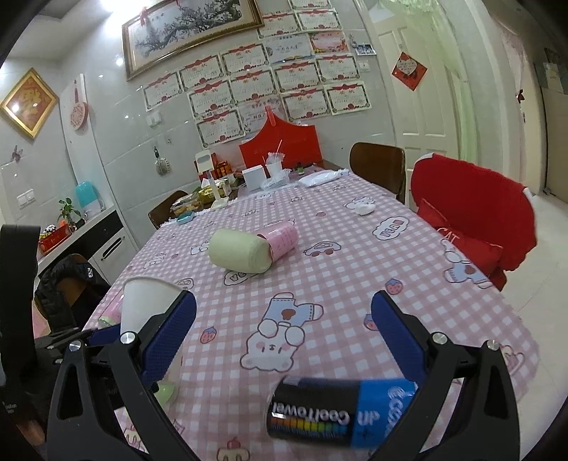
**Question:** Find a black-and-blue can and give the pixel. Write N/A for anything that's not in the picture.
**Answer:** x=337, y=411

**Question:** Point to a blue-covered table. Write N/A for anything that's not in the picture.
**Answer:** N/A

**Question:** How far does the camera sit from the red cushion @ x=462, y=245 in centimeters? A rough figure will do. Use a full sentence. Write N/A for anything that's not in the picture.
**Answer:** The distance from the camera to the red cushion @ x=462, y=245 is 41 cm.

